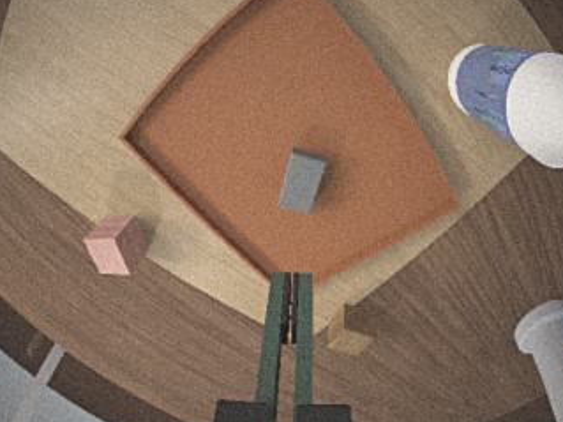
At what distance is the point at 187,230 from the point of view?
0.285 metres

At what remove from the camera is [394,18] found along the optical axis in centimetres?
17.4

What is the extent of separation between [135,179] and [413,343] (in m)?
0.361

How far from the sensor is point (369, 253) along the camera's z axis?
259 millimetres

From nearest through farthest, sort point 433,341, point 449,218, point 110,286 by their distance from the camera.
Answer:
point 449,218
point 433,341
point 110,286

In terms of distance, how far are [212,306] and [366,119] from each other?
0.845ft

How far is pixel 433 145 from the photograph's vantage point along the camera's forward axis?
0.214 metres

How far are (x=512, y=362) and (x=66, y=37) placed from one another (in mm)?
683

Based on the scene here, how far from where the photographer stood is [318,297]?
1.009 ft

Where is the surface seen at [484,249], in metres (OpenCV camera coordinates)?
(0.196, 0.034, 0.254)

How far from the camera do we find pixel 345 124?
0.215 m

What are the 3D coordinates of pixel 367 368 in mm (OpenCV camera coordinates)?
(115, 211, 369)

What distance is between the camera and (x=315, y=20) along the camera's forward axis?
181 millimetres

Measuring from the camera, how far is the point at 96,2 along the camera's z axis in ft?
0.606

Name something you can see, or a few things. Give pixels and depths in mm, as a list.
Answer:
- block [302, 180]: 225 mm
- bottle [549, 108]: 90 mm
- cube [352, 329]: 279 mm
- tray [276, 106]: 216 mm

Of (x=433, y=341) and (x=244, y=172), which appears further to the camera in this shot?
(x=433, y=341)

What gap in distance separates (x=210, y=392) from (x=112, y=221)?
35.7 cm
